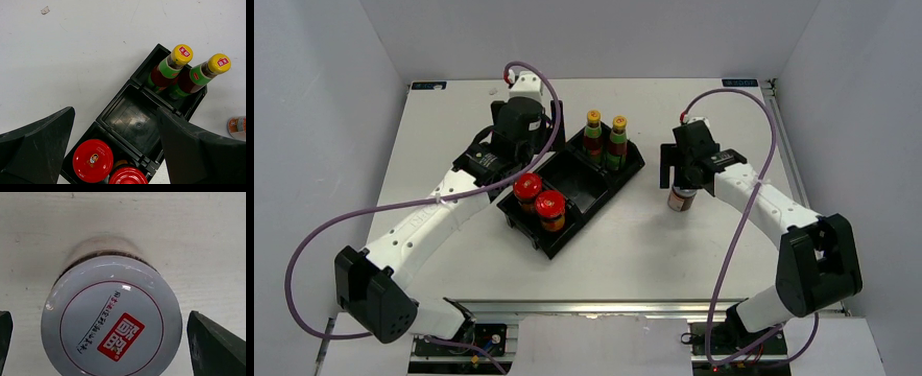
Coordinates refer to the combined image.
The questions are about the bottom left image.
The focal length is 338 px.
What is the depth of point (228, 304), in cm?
24.5
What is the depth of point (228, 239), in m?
0.23
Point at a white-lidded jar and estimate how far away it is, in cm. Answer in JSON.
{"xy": [112, 335], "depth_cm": 14.4}
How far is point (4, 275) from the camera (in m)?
0.23
